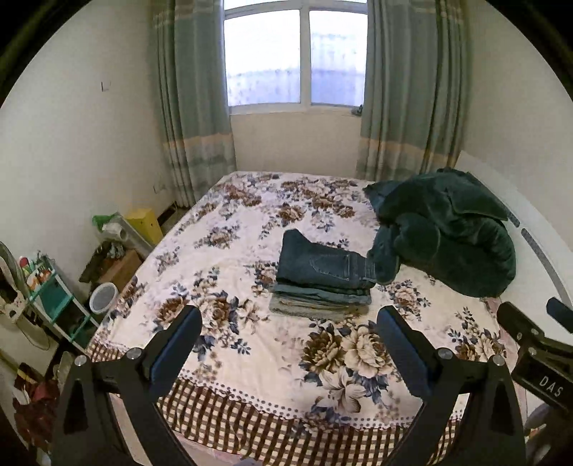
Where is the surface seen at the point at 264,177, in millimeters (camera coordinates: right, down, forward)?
(-196, -466, 1665)

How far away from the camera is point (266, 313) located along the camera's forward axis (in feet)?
2.38

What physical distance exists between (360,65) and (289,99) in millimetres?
769

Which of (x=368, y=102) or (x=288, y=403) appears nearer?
(x=288, y=403)

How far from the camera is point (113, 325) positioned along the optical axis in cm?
62.4

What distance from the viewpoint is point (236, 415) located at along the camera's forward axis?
44.0 centimetres

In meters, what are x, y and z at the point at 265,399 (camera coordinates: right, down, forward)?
(-0.066, 0.456, 0.488)

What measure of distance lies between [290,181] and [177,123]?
139.6 centimetres

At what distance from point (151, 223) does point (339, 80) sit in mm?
2078

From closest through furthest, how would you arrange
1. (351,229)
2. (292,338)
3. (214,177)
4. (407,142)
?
(292,338), (351,229), (407,142), (214,177)

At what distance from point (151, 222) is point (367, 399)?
6.100 ft

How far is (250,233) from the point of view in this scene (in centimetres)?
110.1

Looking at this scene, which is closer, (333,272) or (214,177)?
(333,272)

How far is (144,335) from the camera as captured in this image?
0.62 meters

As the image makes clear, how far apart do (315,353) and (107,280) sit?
1.40 meters

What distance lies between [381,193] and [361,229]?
0.25 metres

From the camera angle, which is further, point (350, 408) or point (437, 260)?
point (437, 260)

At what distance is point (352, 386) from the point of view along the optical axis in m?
0.50

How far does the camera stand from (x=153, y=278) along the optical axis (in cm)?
85.2

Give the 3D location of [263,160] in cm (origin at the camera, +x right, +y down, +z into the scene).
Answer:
(-25.9, -76.8, 206.6)

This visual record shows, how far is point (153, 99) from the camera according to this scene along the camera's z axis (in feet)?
5.30

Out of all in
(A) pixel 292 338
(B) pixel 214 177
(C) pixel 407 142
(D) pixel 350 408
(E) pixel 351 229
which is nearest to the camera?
(D) pixel 350 408

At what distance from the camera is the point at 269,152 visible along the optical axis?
200.8cm
